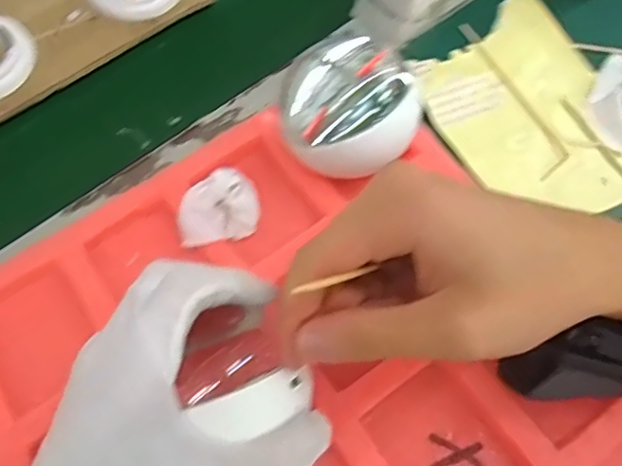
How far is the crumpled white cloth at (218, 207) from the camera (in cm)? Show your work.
Edge pixels: (178, 207), (260, 207)
True span ≈ 4.7 cm
Span in the image = 260 - 178 = 82 px
Focal length ≈ 570 px
Distance = focal length × true span / span in the image = 570 × 4.7 / 82 = 32.7 cm
